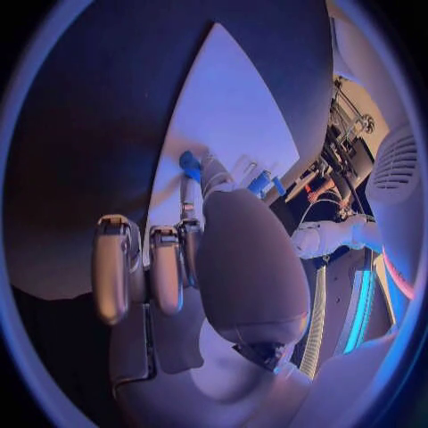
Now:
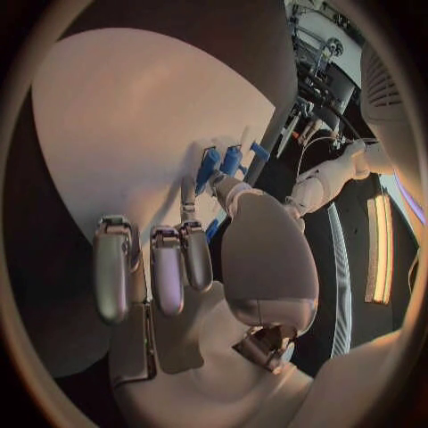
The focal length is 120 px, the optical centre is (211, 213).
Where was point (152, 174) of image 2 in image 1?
[217, 156]
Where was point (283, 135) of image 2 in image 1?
[297, 184]
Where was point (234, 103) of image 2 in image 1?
[276, 141]
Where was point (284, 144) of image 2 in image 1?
[295, 193]
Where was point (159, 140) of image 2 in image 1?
[232, 138]
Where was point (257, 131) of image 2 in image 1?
[280, 169]
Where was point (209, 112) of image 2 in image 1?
[262, 139]
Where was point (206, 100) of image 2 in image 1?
[264, 130]
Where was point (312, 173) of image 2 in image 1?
[314, 225]
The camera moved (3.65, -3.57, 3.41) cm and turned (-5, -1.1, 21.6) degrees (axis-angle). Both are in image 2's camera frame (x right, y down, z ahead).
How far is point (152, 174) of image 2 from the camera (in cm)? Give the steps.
Same point in image 1: (217, 156)
Lens distortion: too large to triangulate
Depth ≈ 8.9 cm
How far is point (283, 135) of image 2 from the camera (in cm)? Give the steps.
Same point in image 1: (297, 184)
Lens distortion: too large to triangulate
Depth ≈ 131.9 cm
